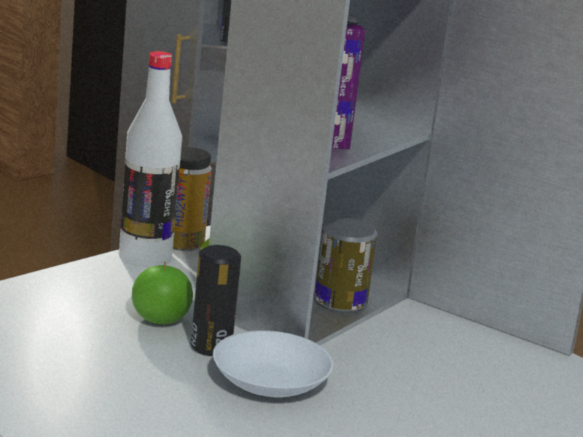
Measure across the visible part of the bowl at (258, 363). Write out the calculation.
Physical span: about 14.2 cm
Opposite edges: (216, 363), (332, 363)
Apparent span = 332 - 216 = 116 px
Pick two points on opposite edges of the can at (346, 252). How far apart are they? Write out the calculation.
Physical span: about 12.7 cm
Opposite edges: (339, 311), (351, 219)
Apparent span = sqrt((351 - 339)^2 + (311 - 219)^2) = 93 px
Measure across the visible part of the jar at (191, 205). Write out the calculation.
Physical span: about 14.9 cm
Opposite edges: (188, 250), (197, 148)
Apparent span = sqrt((197 - 188)^2 + (250 - 148)^2) = 102 px
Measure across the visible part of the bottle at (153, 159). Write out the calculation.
Physical span: about 7.4 cm
Opposite edges: (125, 157), (179, 161)
Apparent span = sqrt((179 - 125)^2 + (161 - 157)^2) = 54 px
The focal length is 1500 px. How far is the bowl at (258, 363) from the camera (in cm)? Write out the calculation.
Distance from the camera = focal length * physical span / apparent span = 1500 * 14.2 / 116 = 183.6 cm
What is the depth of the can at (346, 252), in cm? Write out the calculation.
Distance from the camera = focal length * physical span / apparent span = 1500 * 12.7 / 93 = 204.8 cm
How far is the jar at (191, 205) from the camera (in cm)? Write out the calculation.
Distance from the camera = focal length * physical span / apparent span = 1500 * 14.9 / 102 = 219.1 cm
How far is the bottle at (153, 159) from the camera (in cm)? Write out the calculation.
Distance from the camera = focal length * physical span / apparent span = 1500 * 7.4 / 54 = 205.6 cm
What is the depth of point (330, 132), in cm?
180.1
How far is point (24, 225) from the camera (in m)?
4.042
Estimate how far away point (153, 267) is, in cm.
194.2
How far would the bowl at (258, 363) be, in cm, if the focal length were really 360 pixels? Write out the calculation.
Distance from the camera = focal length * physical span / apparent span = 360 * 14.2 / 116 = 44.1 cm
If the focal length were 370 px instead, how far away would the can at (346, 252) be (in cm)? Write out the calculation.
Distance from the camera = focal length * physical span / apparent span = 370 * 12.7 / 93 = 50.5 cm
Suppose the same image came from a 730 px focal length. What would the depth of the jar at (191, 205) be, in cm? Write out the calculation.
Distance from the camera = focal length * physical span / apparent span = 730 * 14.9 / 102 = 106.6 cm
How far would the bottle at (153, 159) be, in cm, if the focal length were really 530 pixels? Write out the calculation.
Distance from the camera = focal length * physical span / apparent span = 530 * 7.4 / 54 = 72.6 cm
